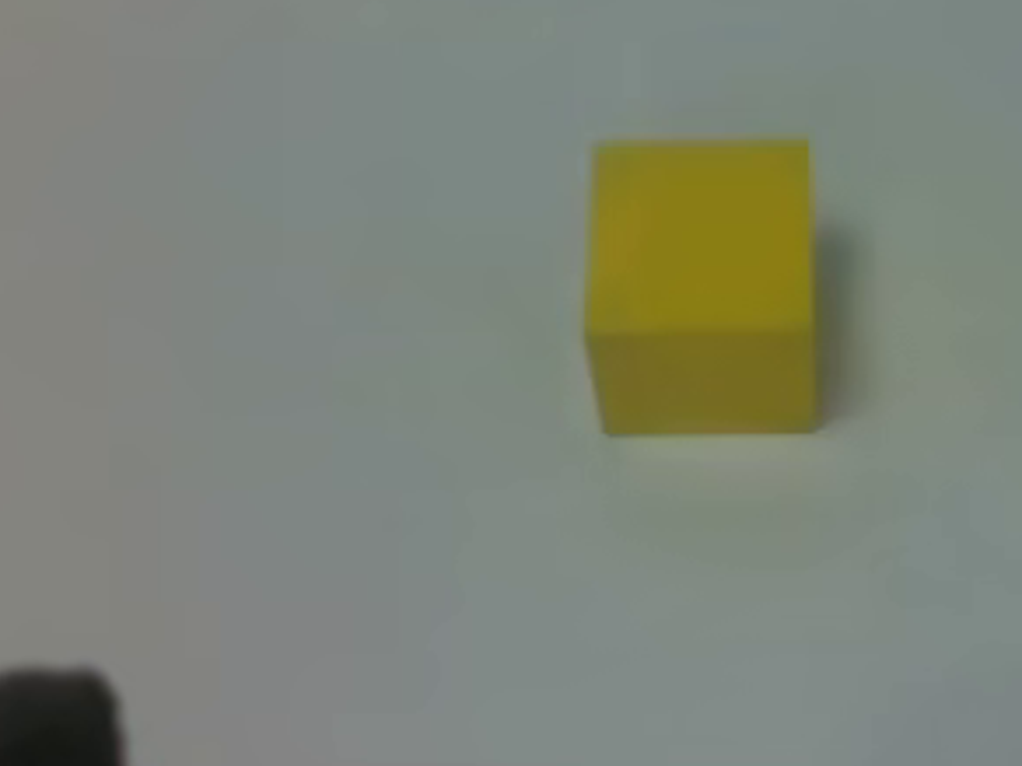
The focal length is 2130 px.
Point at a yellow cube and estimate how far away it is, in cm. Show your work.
Location: (698, 243)
Edge pixels: (701, 141), (701, 431)
Size in the image = 431 - 141 = 290 px
Real size: about 5.1 cm
Depth = focal length * real size / size in the image = 2130 * 5.1 / 290 = 37.5 cm
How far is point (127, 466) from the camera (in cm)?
38.1
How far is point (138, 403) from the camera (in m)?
0.389
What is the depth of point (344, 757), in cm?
34.9
